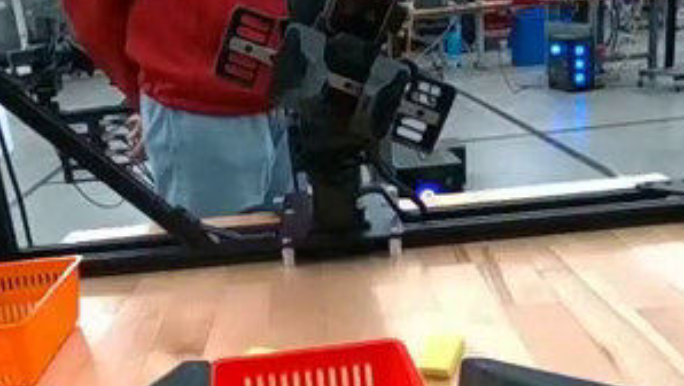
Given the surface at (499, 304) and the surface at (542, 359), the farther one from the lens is the surface at (499, 304).
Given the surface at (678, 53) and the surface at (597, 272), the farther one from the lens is the surface at (678, 53).
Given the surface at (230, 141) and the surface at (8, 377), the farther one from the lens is the surface at (230, 141).
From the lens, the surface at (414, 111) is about 60.3 centimetres away.
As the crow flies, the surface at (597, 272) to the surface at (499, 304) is 10.7 centimetres.
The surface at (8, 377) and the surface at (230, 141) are 43.6 centimetres apart.
